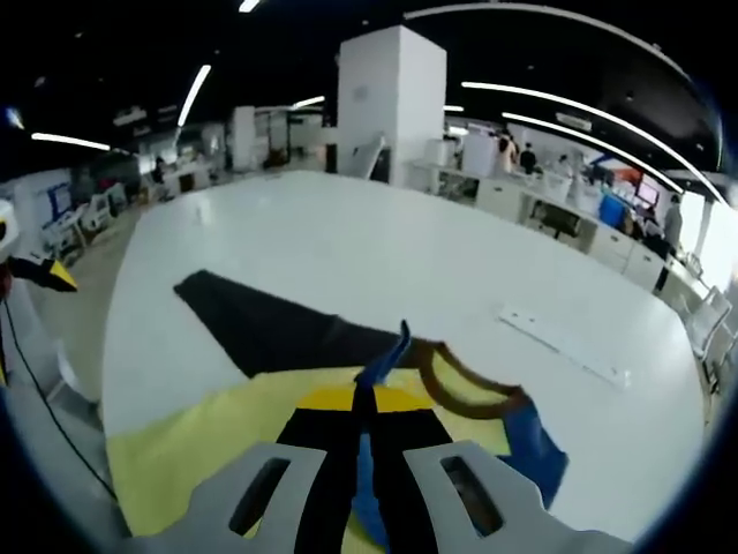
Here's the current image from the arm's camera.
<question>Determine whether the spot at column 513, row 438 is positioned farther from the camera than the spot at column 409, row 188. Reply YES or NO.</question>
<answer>NO</answer>
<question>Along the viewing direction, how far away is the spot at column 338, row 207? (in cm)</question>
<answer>81.0 centimeters or so.</answer>
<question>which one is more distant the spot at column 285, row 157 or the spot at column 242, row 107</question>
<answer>The spot at column 285, row 157, by depth.</answer>
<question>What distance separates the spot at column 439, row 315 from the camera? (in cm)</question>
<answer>Roughly 35.3 centimeters.</answer>
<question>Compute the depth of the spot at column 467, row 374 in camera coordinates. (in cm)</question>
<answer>Estimated at 25.8 centimeters.</answer>
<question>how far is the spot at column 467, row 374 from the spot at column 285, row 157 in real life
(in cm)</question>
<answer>Around 741.4 centimeters, point to point.</answer>
